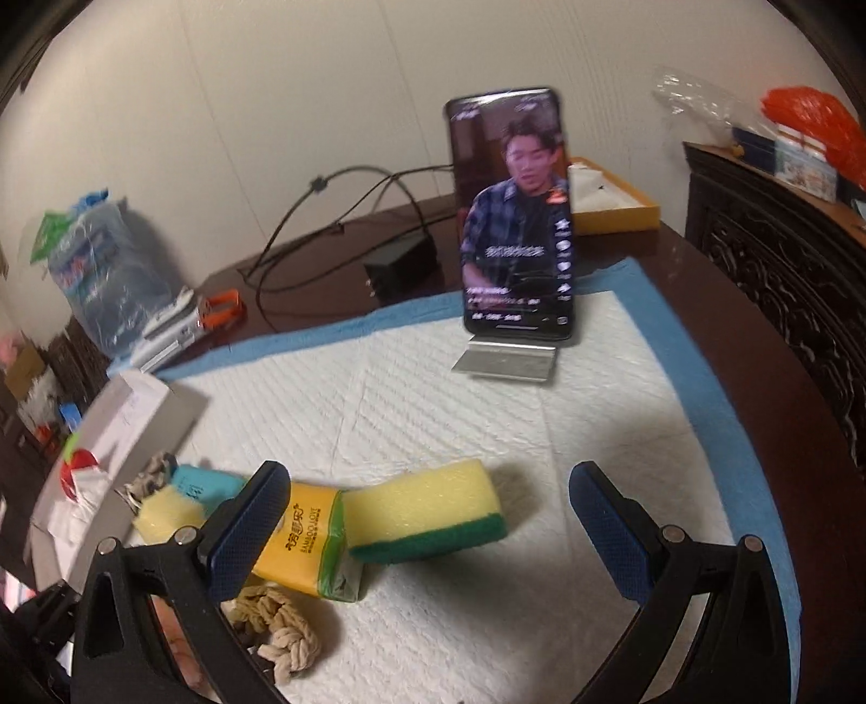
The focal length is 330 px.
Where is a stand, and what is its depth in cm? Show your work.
Location: (507, 360)
Opposite edges: (463, 354), (553, 364)
Apparent span = √((553 - 463)² + (364 - 354)²) = 91 px
Real span ≈ 5.6 cm
Depth = focal length · real span / apparent span = 330 · 5.6 / 91 = 20.3 cm
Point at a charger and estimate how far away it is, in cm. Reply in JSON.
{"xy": [400, 266], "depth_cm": 29.5}
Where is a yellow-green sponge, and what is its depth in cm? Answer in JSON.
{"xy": [427, 514], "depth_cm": 11.1}
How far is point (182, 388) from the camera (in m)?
0.308
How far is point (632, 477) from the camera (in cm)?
13.4
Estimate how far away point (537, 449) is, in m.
0.163
